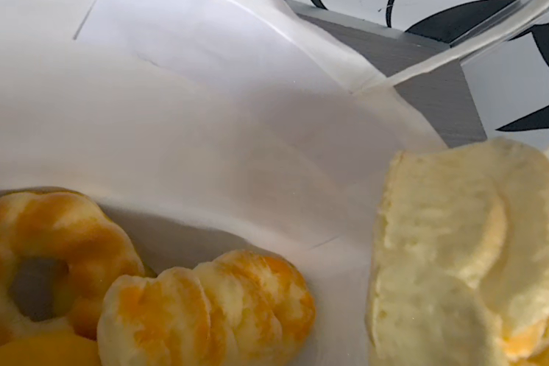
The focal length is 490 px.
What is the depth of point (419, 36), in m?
0.799
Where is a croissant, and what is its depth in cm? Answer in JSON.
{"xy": [199, 331], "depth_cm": 20.7}
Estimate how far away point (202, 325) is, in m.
0.208
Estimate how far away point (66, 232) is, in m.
0.249
